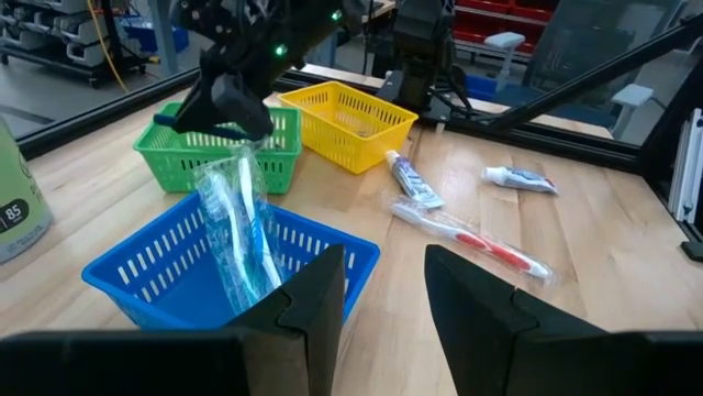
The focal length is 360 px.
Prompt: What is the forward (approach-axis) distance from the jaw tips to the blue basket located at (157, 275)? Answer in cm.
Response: 12.3 cm

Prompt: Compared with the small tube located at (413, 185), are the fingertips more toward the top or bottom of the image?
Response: Bottom

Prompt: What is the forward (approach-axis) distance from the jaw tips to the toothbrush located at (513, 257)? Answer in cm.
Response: 20.1 cm

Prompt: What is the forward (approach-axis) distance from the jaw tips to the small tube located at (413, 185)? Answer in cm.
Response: 29.4 cm

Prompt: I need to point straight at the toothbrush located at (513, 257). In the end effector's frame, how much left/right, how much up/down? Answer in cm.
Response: Right: 14.0 cm and down: 11.0 cm

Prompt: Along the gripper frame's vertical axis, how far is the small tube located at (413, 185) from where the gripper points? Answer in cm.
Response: Down: 6.7 cm

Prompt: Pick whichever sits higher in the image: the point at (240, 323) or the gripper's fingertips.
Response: The gripper's fingertips

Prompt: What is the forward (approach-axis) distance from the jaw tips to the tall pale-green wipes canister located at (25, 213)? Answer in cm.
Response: 15.8 cm

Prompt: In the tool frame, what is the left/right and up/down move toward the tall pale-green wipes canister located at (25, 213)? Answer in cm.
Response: Left: 26.8 cm and down: 4.8 cm

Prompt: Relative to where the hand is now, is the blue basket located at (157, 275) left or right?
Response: Left

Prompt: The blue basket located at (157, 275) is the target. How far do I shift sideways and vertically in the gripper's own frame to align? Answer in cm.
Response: Left: 15.2 cm and down: 8.1 cm

